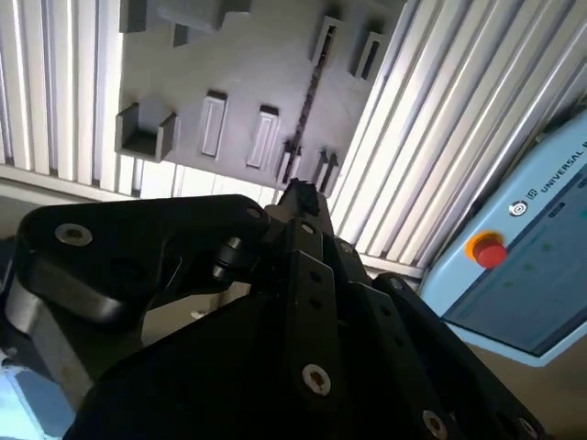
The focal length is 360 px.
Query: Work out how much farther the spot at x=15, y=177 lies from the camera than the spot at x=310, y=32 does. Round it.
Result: 7 cm more distance.
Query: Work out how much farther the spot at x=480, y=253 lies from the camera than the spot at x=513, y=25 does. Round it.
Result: 6 cm more distance.
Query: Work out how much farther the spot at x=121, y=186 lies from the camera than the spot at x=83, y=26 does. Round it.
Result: 7 cm more distance.
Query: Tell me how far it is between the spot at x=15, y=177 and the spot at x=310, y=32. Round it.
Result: Around 32 cm, point to point.
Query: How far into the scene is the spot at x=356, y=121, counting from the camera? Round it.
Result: I'd say 33 cm.
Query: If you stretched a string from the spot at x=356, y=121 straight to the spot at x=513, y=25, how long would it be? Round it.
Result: About 15 cm.
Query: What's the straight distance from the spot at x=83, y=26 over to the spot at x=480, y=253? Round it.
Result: Around 41 cm.
